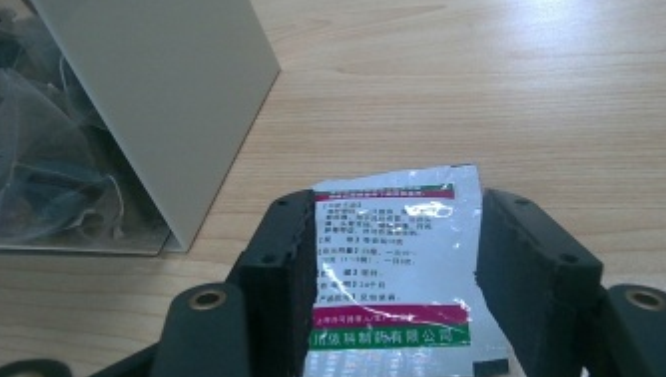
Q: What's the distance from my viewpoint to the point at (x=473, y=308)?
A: About 13 cm.
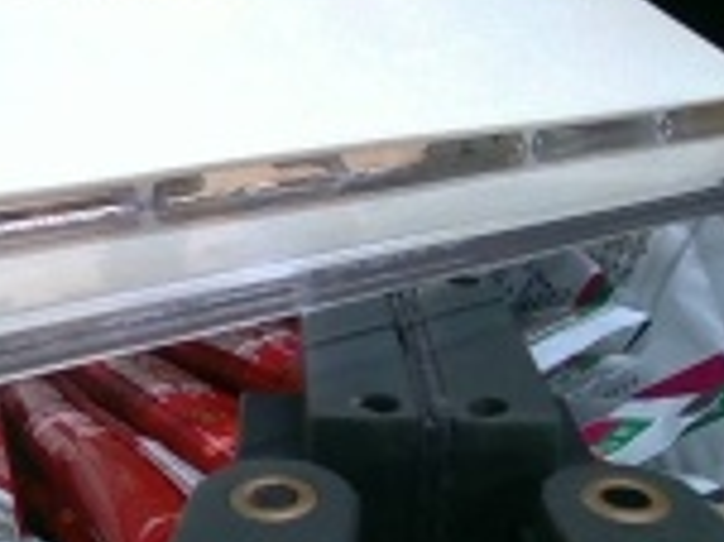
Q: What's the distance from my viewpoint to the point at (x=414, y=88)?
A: About 22 cm.
